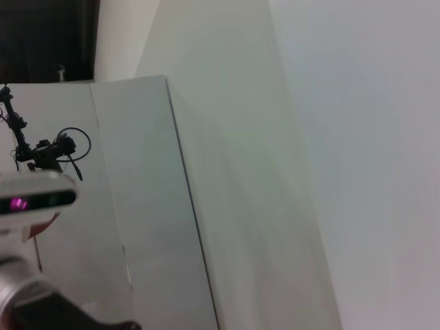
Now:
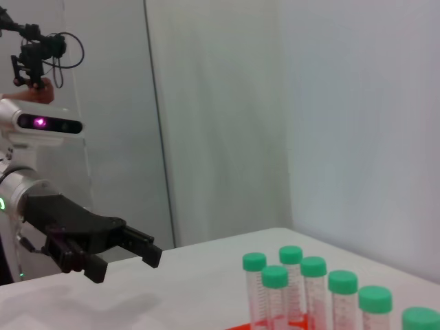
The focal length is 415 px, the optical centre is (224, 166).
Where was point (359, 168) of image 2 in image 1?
[417, 279]
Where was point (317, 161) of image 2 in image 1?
[368, 270]
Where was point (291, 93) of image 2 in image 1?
[326, 195]
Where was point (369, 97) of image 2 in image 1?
[412, 200]
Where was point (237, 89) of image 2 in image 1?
[270, 188]
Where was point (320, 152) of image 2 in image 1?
[368, 260]
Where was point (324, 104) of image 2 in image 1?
[363, 207]
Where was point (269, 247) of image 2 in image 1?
out of view
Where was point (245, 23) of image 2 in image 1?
[269, 125]
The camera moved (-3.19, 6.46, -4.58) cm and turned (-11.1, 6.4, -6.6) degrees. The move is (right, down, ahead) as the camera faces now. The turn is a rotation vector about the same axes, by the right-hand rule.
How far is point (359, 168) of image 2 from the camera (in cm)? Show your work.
In image 1: (417, 279)
Lens distortion: small
With the camera's turn undone = (417, 279) rotated by (11.1, -6.4, 6.6) degrees = (349, 210)
Parallax in y = 210 - 168 = 42 px
Pixels from centre = 210 - 166 = 44 px
Depth = (focal length * move down - pixels from centre * move ahead) / parallax = (415 * 6.46 - 44 * (-4.58)) / 42 = (2680.9 - (-201.52)) / 42 = 2882.42 / 42 = 68.6 cm
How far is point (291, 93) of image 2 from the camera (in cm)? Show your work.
In image 1: (326, 195)
Lens distortion: small
With the camera's turn undone = (326, 195) rotated by (11.1, -6.4, 6.6) degrees = (279, 123)
Parallax in y = 123 - 93 = 30 px
Pixels from centre = 123 - 166 = -43 px
Depth = (focal length * move down - pixels from centre * move ahead) / parallax = (415 * 6.46 - (-43) * (-4.58)) / 30 = (2680.9 - 196.94) / 30 = 2483.96 / 30 = 82.8 cm
